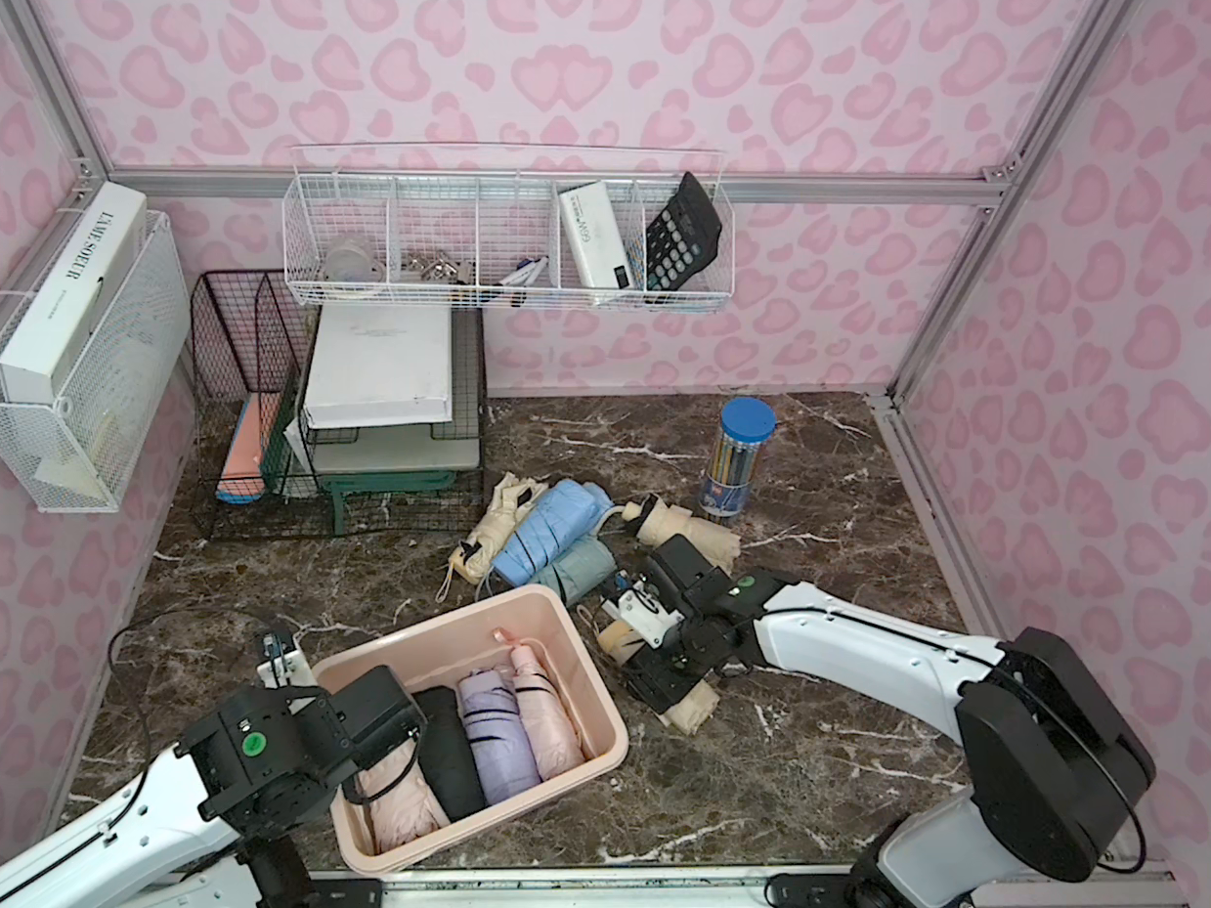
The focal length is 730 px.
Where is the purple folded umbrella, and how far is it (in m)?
(505, 763), 0.815 m
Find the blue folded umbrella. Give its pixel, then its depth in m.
(566, 511), 0.992 m
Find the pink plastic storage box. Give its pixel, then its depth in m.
(540, 618), 0.839 m
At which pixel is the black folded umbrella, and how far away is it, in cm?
(452, 765), 81.4 cm
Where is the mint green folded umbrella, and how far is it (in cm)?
(583, 569), 97.0 cm
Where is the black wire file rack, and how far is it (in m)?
(311, 419), 0.900 m
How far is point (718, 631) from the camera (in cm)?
63.9
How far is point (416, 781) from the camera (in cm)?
77.5
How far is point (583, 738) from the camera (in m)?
0.831
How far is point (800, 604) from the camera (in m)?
0.607
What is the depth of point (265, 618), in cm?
97.7
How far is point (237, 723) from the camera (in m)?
0.491
